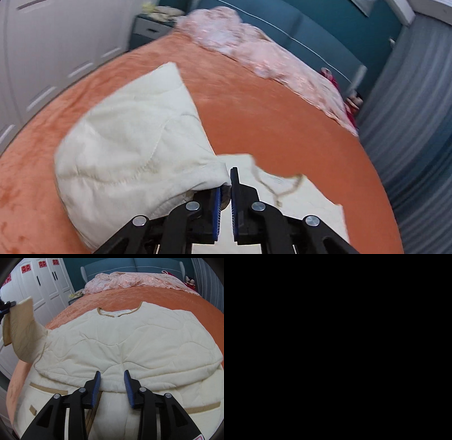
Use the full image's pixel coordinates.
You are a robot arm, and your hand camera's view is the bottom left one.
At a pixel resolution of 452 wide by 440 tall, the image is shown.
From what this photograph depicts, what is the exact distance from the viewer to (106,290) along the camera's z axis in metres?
0.93

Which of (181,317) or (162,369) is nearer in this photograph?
(162,369)

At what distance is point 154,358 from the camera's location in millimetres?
109

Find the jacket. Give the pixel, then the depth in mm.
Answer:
(126, 344), 141 mm

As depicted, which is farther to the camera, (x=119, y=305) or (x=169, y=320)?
(x=119, y=305)

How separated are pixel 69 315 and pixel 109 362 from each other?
1.669 feet

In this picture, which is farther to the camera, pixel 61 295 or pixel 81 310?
pixel 61 295

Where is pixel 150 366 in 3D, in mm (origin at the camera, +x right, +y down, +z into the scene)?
(51, 20, 105)

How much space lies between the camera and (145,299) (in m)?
0.39

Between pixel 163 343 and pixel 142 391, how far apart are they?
0.281ft

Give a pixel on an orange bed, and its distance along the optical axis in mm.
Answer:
(140, 296), 457 mm

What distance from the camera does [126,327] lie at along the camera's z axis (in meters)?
0.18

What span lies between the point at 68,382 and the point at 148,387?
12.3 cm

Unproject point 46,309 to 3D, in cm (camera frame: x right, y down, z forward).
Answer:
(-105.4, -66.1, 96.8)

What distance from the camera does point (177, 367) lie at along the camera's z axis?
3.32 inches

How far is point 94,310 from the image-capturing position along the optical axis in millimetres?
300

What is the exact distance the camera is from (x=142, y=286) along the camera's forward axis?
799 mm

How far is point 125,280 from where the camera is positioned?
2.644 feet

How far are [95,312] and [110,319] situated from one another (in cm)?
10.5
